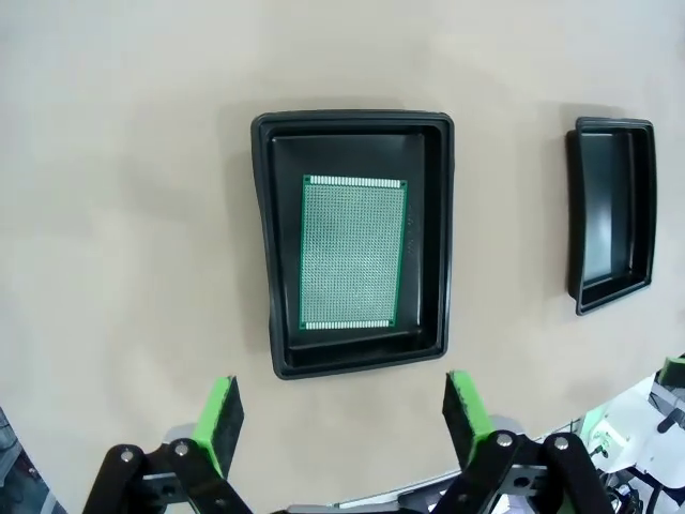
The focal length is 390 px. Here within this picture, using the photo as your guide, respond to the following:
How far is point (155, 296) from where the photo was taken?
273mm

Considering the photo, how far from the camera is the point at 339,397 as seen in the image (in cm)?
33.0

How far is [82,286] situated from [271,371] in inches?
6.71

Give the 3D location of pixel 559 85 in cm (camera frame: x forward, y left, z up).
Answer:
(29.9, -20.4, 16.7)

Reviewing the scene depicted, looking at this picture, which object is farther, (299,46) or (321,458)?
(321,458)

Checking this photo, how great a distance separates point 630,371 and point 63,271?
67.7 centimetres

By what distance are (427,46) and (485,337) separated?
0.868 feet

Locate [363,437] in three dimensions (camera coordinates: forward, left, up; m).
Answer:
(0.349, -0.020, -0.170)

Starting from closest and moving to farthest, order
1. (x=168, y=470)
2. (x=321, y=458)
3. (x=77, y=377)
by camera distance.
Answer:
(x=168, y=470) → (x=77, y=377) → (x=321, y=458)

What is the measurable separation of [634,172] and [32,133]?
584mm

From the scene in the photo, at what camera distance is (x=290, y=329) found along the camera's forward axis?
0.991 feet

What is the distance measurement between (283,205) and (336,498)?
31.3cm

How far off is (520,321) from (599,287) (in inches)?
4.25

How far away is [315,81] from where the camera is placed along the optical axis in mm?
259

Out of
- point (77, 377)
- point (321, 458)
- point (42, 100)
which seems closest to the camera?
point (42, 100)

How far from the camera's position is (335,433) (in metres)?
0.341

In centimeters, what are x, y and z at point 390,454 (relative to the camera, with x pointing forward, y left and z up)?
(36.3, -4.8, -19.8)

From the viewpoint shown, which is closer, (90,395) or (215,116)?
(215,116)

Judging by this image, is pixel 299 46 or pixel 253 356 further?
pixel 253 356

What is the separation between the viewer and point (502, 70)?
11.23 inches

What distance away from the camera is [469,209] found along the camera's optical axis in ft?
1.020

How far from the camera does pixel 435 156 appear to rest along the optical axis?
272 mm

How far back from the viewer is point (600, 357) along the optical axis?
403mm
